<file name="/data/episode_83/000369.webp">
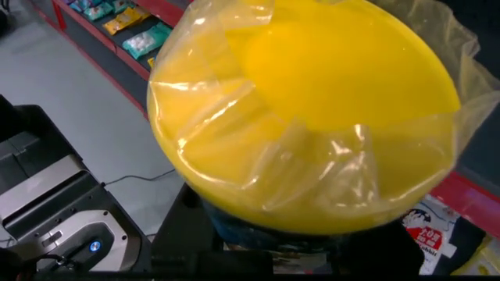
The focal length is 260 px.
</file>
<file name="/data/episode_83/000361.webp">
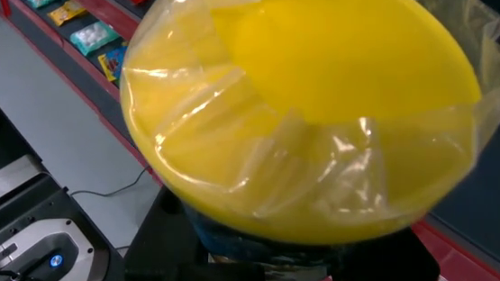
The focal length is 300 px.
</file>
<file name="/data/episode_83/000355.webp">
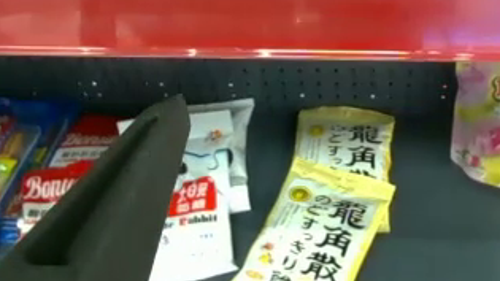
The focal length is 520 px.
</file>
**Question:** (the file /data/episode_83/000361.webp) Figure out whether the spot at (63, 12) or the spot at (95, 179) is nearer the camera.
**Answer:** the spot at (63, 12)

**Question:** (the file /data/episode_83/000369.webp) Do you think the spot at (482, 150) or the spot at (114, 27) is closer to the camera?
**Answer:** the spot at (482, 150)

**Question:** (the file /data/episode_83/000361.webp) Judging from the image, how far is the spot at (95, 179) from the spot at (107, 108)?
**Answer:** 12.9 in

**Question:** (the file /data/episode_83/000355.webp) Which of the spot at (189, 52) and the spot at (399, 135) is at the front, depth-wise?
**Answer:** the spot at (189, 52)

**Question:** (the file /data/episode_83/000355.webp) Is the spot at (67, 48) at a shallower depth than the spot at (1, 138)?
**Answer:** yep

